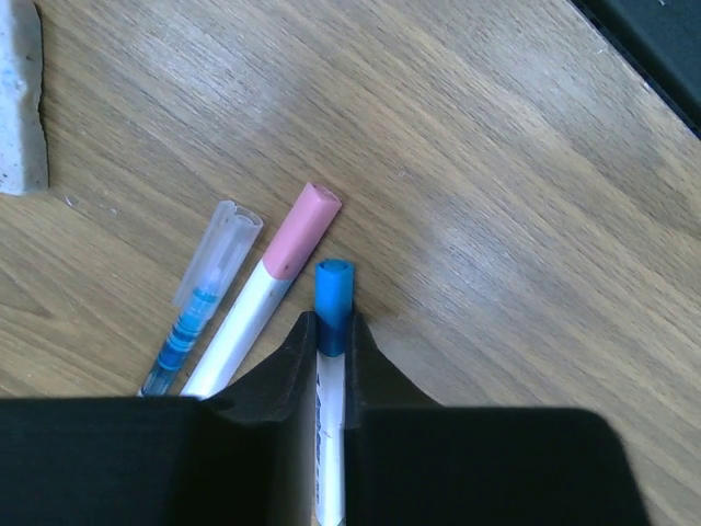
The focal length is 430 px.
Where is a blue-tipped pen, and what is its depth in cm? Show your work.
Position in the image: (333, 288)
Endpoints: (334, 259), (334, 356)
Apparent span = 356 - 259 = 97 px
Physical span: about 3.3 cm
Depth = focal length * physical span / apparent span = 430 * 3.3 / 97 = 14.6 cm
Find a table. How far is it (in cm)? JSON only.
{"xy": [515, 186], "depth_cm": 13.1}
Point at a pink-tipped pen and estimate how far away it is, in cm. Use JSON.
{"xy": [276, 283], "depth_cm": 13.9}
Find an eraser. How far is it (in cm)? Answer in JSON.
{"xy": [20, 104], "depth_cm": 12.0}
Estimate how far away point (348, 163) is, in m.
0.131
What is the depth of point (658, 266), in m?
0.139
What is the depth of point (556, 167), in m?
0.128
